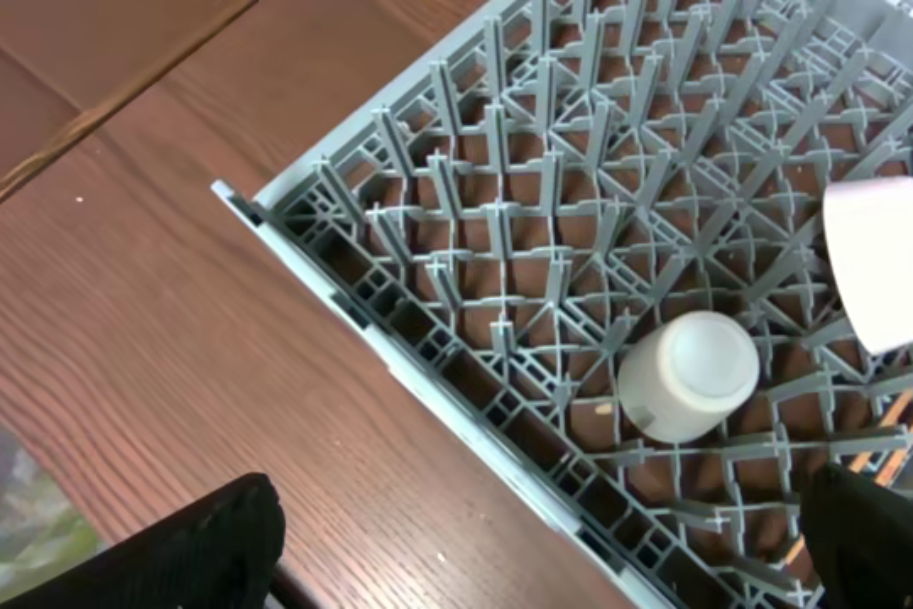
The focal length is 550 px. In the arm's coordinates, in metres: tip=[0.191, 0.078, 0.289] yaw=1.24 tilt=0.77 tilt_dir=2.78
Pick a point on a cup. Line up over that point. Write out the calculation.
Cup: at (688, 369)
Spot straight below the gripper: (519, 488)
Gap right in the image ≈ 0.090 m
Gap up in the image ≈ 0.062 m
Image right, in the arm's axes = (cos(yaw), sin(yaw)) = (cos(1.24), sin(1.24)) = (0.325, 0.946)
Image up, in the arm's axes = (-sin(yaw), cos(yaw)) = (-0.946, 0.325)
Move = gap right × image right + gap up × image up = 0.090 × (0.325, 0.946) + 0.062 × (-0.946, 0.325) = (-0.029, 0.105) m
Goal = tip + move = (0.191, 0.078) + (-0.029, 0.105) = (0.162, 0.183) m
Distance to move = √((-0.029)² + 0.105²) = 0.109 m
Already lined up (within 0.02 m)? 0.109 ≥ 0.02, so no
